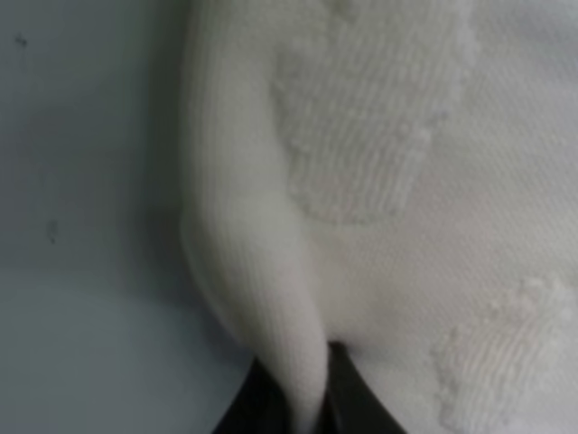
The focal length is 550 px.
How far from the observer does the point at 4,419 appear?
12.4cm

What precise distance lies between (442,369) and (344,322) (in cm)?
2.2

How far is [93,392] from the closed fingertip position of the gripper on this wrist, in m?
0.05

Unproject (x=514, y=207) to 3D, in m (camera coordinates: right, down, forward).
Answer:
(0.042, -0.002, 0.105)

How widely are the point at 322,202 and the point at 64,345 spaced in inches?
2.50

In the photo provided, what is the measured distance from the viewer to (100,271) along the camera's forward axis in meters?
0.11

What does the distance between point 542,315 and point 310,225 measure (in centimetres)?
4.9

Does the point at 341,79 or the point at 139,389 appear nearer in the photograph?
the point at 341,79

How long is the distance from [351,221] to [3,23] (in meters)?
0.07

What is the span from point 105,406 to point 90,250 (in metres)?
0.04

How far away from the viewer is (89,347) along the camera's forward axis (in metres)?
0.12

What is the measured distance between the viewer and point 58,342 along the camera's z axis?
0.12m

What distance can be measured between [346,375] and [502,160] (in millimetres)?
49

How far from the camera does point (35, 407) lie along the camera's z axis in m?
0.12

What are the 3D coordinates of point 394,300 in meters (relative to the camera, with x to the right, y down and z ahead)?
(0.020, 0.016, 0.108)

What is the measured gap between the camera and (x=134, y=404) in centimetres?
12.3

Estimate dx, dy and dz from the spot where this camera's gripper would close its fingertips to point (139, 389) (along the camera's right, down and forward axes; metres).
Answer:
(-0.036, 0.007, 0.001)

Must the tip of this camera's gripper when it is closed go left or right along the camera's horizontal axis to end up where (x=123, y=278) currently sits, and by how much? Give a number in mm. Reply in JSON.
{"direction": "left", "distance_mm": 36}

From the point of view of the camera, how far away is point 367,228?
10.4 cm

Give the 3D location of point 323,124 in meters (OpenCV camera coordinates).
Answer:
(0.006, -0.017, 0.097)

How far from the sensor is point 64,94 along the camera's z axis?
0.10 meters

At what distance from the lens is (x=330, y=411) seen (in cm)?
8.9
